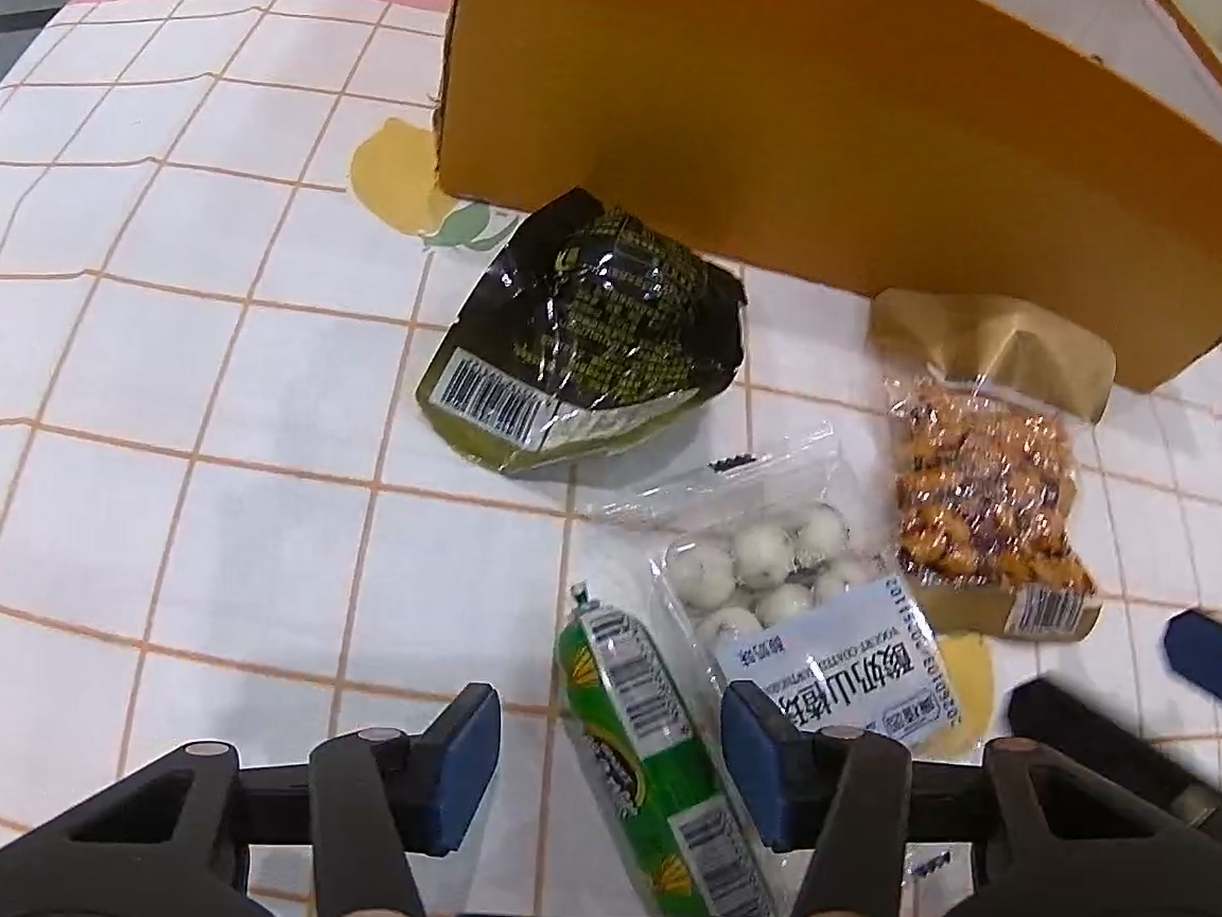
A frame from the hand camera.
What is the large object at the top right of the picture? a cardboard box
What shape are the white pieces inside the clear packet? round, like little balls
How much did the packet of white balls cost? The photo doesn't show what the packet cost, so I can't tell.
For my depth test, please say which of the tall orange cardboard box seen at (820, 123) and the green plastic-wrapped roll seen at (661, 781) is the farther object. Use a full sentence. Comparing how far the tall orange cardboard box seen at (820, 123) and the green plastic-wrapped roll seen at (661, 781) are from the camera, the farther is the tall orange cardboard box.
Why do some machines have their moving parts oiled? Oil reduces friction, so the parts move smoothly and wear out more slowly.
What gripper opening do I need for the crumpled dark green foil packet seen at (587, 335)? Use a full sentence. The estimated width of the crumpled dark green foil packet seen at (587, 335) is 5.8 centimeters.
